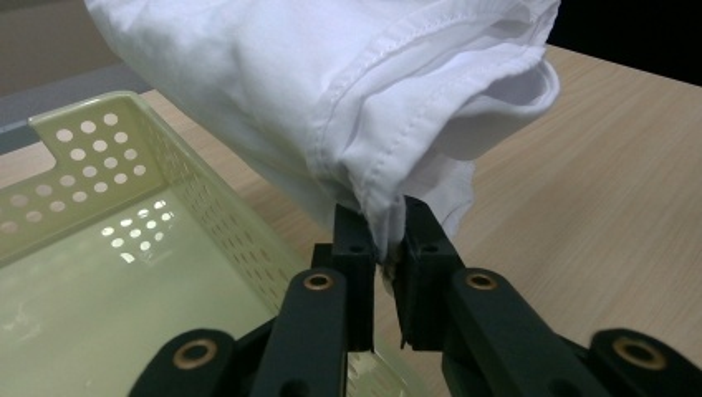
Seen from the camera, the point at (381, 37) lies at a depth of 9.2 centimeters.
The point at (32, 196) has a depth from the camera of 24.8 centimeters.
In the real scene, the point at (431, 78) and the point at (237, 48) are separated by 6.5 centimeters, point to point.
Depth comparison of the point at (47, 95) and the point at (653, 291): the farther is the point at (47, 95).
